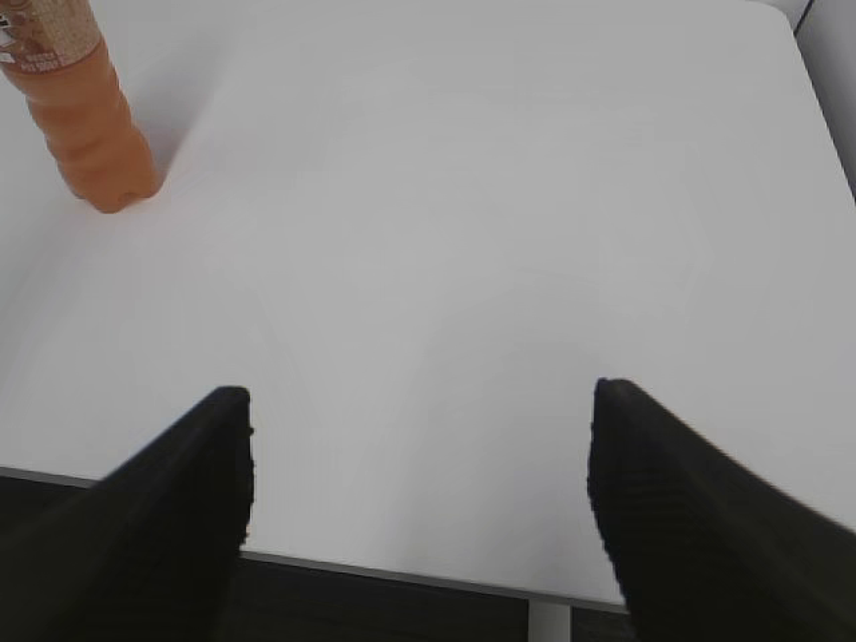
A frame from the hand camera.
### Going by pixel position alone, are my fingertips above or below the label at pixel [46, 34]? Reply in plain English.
The fingertips appear below the label at pixel [46, 34] in the shot.

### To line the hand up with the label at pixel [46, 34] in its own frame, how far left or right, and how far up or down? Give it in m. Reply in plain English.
The alignment correction needed for the label at pixel [46, 34] in the gripper's own frame is 0.196 metres left and 0.055 metres up.

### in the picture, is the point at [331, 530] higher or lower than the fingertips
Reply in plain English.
The point at [331, 530] is lower in the picture.

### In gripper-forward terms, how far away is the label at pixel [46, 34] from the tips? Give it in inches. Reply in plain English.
Counting only the direction the gripper points, the label at pixel [46, 34] is ahead of the jaw tips by 11.2 inches.

